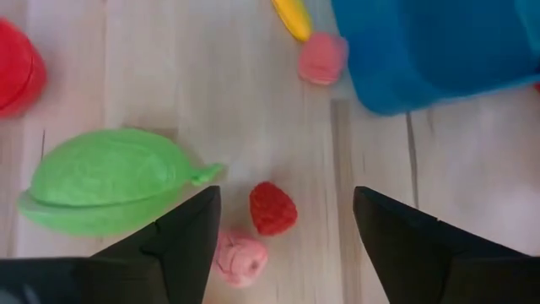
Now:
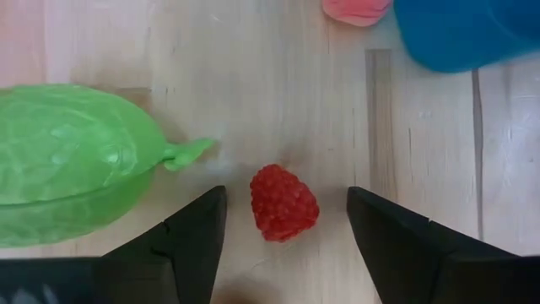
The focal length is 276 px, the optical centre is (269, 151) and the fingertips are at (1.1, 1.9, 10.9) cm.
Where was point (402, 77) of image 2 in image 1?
[357, 118]
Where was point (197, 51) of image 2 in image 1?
[210, 102]
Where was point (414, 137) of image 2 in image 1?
[367, 161]
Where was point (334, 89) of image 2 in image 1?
[308, 128]
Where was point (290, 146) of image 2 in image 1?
[277, 168]
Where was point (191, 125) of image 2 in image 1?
[207, 153]
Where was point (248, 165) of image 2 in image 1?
[248, 182]
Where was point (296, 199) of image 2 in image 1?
[280, 204]
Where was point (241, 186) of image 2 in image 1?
[243, 197]
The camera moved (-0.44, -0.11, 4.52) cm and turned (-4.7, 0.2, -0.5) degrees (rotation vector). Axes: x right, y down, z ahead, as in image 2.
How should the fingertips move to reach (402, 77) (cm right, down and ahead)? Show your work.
Same point in image 1: (357, 118)
Lens distortion: small
Corrected for the turn = (357, 118) rotated by (4.7, -0.2, 0.5) degrees = (357, 96)
Disparity in x = 357 - 402 = -45 px
Pixels from centre = 357 - 269 = 88 px
Depth = (focal length * move right - pixels from centre * move ahead) / disparity = (276 * (-0.44) - 88 * 4.52) / (-45) = (-121.44 - 397.76) / (-45) = -519.2 / (-45) = 11.5 cm
Right of the camera = (x - centre x) * depth / focal length = (402 - 269) * 11.5 / 276 = 5.5 cm
Down from the camera = (y - centre y) * depth / focal length = (77 - 151) * 11.5 / 276 = -3.1 cm
From the fingertips = (right, down, depth) - fingertips = (5.5, -3.1, 11.5) - (1.1, 1.9, 10.9) = (4.4, -5.0, 0.6) cm
Between the fingers? no
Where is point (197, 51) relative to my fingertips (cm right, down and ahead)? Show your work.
Same point in image 1: (210, 102)
Lens distortion: small
Corrected for the turn = (210, 102) rotated by (4.7, -0.2, 0.5) degrees = (208, 78)
Disparity in y = 78 - 51 = 27 px
Pixels from centre = 78 - 151 = -73 px
Depth = (focal length * move down - pixels from centre * move ahead) / disparity = (276 * (-0.11) - (-73) * 4.52) / 27 = (-30.36 - (-329.96)) / 27 = 299.6 / 27 = 11.1 cm
Right of the camera = (x - centre x) * depth / focal length = (197 - 269) * 11.1 / 276 = -2.9 cm
Down from the camera = (y - centre y) * depth / focal length = (51 - 151) * 11.1 / 276 = -4.0 cm
From the fingertips = (right, down, depth) - fingertips = (-2.9, -4.0, 11.1) - (1.1, 1.9, 10.9) = (-4.0, -5.9, 0.2) cm
Between the fingers? no
